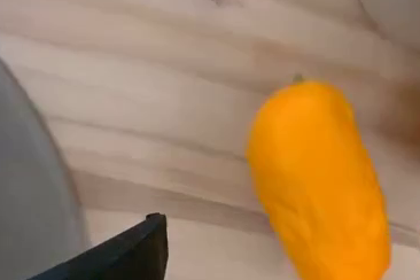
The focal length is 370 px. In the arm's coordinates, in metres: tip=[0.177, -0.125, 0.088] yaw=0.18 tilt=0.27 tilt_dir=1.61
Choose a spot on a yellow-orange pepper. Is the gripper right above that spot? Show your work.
Yellow-orange pepper: at (322, 197)
Spot straight below the gripper: (286, 199)
Offset right in the picture: about 0.015 m
Offset up in the picture: about 0.002 m
Picture right, in the arm's axes = (cos(yaw), sin(yaw)) = (cos(0.18), sin(0.18)) = (0.984, 0.179)
Picture up, in the arm's axes = (-sin(yaw), cos(yaw)) = (-0.179, 0.984)
Move = offset right * picture right + offset up * picture up = 0.015 * (0.984, 0.179) + 0.002 * (-0.179, 0.984) = (0.014, 0.005) m
Goal = tip + move = (0.177, -0.125) + (0.014, 0.005) = (0.191, -0.120) m
Distance to move = sqrt(0.014^2 + 0.005^2) = 0.015 m
Lined up (within 0.02 m)? 0.015 < 0.02, so yes
